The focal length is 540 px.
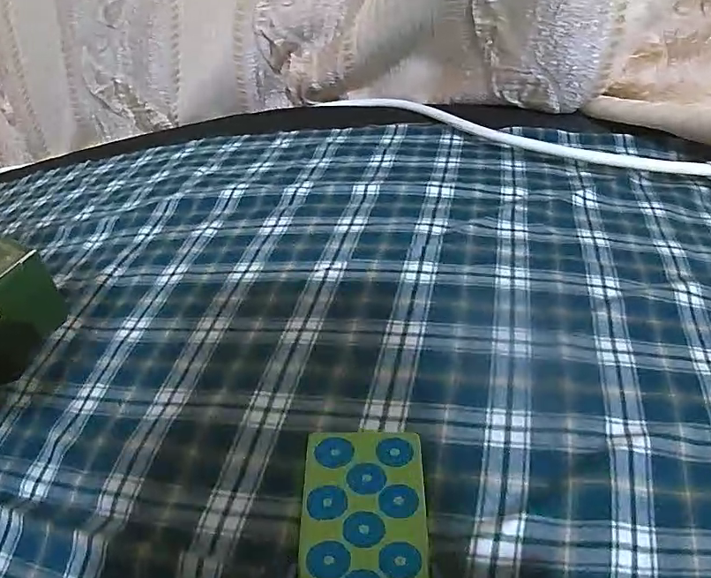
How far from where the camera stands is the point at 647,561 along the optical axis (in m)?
0.114

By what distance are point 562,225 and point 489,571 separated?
6.98 inches

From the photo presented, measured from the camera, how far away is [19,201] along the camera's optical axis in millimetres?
401

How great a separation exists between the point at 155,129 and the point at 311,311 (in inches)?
13.22

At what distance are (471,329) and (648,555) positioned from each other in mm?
101

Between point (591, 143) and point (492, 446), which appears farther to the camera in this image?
point (591, 143)

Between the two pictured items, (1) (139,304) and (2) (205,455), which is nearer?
(2) (205,455)

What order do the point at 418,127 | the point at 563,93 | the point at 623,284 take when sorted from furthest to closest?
the point at 418,127, the point at 563,93, the point at 623,284

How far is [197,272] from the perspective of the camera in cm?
24.9

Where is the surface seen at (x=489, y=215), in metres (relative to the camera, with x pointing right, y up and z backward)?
(0.064, 0.037, -0.259)

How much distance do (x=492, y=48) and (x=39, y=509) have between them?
347 millimetres

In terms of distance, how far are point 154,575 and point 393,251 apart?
0.539 ft

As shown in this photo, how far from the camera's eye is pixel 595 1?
0.857 feet

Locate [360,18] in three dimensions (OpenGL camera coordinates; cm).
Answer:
(0.2, 19.1, -34.6)

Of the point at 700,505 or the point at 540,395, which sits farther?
the point at 540,395

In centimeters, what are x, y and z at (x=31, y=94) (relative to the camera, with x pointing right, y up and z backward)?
(-30.0, 20.5, -43.2)

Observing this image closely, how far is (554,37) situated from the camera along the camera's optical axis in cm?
29.1

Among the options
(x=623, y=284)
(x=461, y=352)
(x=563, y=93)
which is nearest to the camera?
(x=461, y=352)

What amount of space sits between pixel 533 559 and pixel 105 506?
129mm

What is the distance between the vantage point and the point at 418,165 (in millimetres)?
315

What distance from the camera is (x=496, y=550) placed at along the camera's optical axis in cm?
12.4

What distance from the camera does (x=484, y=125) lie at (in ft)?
1.170

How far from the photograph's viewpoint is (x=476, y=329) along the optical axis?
194 mm
